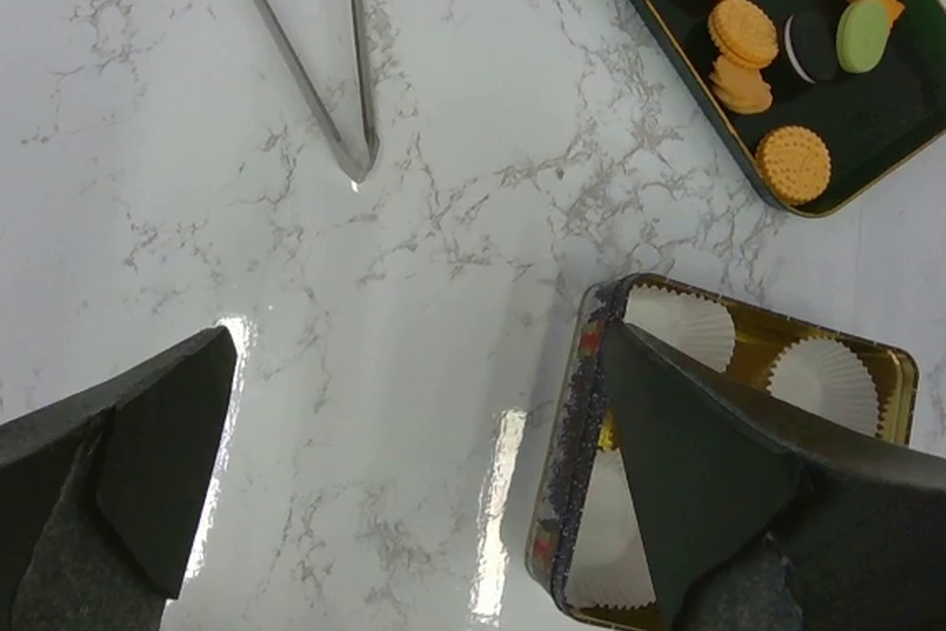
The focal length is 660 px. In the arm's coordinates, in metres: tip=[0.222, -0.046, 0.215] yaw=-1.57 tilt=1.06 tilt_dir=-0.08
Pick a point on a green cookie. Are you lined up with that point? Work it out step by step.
Green cookie: pixel (863, 35)
Where the gripper would land if lowered straight down: (364, 363)
Gap right in the picture ≈ 0.305 m
Gap up in the picture ≈ 0.200 m
Picture right, in the arm's axes = (cos(yaw), sin(yaw)) = (cos(-1.57), sin(-1.57)) = (0.001, -1.000)
Picture up, in the arm's axes = (-sin(yaw), cos(yaw)) = (1.000, 0.001)
Move = gap right × picture right + gap up × picture up = 0.305 × (0.001, -1.000) + 0.200 × (1.000, 0.001) = (0.200, -0.305) m
Target = tip + move = (0.222, -0.046) + (0.200, -0.305) = (0.422, -0.351) m
Distance to move = √(0.200² + (-0.305)²) = 0.365 m
Lined up (within 0.02 m)? 0.365 ≥ 0.02, so no
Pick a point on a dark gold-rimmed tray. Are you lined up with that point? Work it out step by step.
Dark gold-rimmed tray: pixel (766, 333)
Where the gripper would land if lowered straight down: (364, 363)
Gap right in the picture ≈ 0.217 m
Gap up in the picture ≈ 0.015 m
Picture right, in the arm's axes = (cos(yaw), sin(yaw)) = (cos(-1.57), sin(-1.57)) = (0.001, -1.000)
Picture up, in the arm's axes = (-sin(yaw), cos(yaw)) = (1.000, 0.001)
Move = gap right × picture right + gap up × picture up = 0.217 × (0.001, -1.000) + 0.015 × (1.000, 0.001) = (0.015, -0.217) m
Target = tip + move = (0.222, -0.046) + (0.015, -0.217) = (0.237, -0.263) m
Distance to move = √(0.015² + (-0.217)²) = 0.218 m
Lined up (within 0.02 m)? 0.218 ≥ 0.02, so no
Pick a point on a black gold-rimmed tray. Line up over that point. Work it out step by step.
Black gold-rimmed tray: pixel (876, 117)
Where the gripper would land if lowered straight down: (364, 363)
Gap right in the picture ≈ 0.329 m
Gap up in the picture ≈ 0.157 m
Picture right, in the arm's axes = (cos(yaw), sin(yaw)) = (cos(-1.57), sin(-1.57)) = (0.001, -1.000)
Picture up, in the arm's axes = (-sin(yaw), cos(yaw)) = (1.000, 0.001)
Move = gap right × picture right + gap up × picture up = 0.329 × (0.001, -1.000) + 0.157 × (1.000, 0.001) = (0.157, -0.329) m
Target = tip + move = (0.222, -0.046) + (0.157, -0.329) = (0.379, -0.375) m
Distance to move = √(0.157² + (-0.329)²) = 0.365 m
Lined up before moving (within 0.02 m)? 0.365 ≥ 0.02, so no
